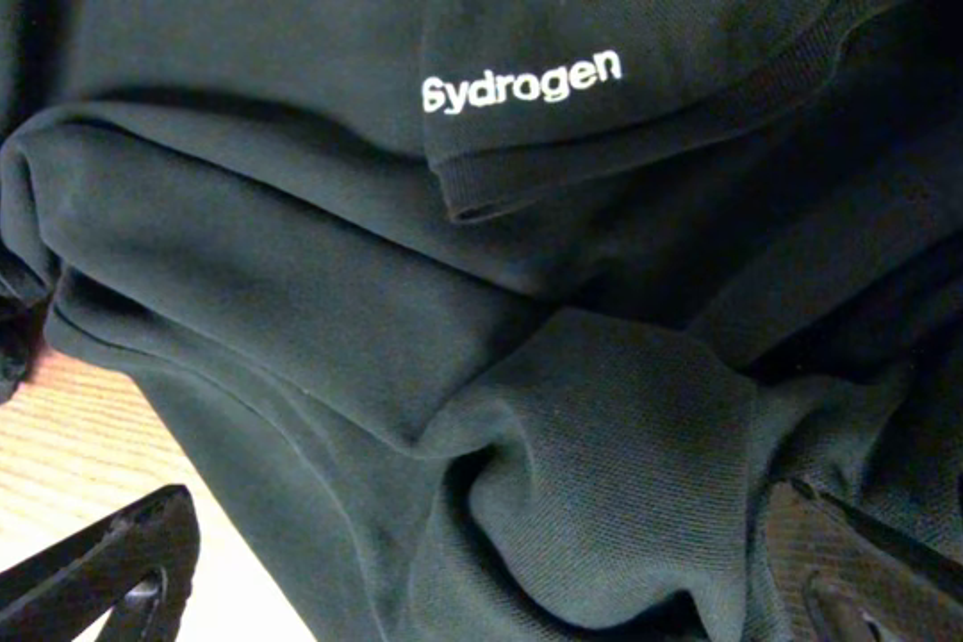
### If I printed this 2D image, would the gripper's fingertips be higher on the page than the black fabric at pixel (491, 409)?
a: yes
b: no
b: no

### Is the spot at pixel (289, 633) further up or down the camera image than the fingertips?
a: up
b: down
b: down

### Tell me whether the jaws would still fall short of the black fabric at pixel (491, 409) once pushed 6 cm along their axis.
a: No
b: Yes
a: No

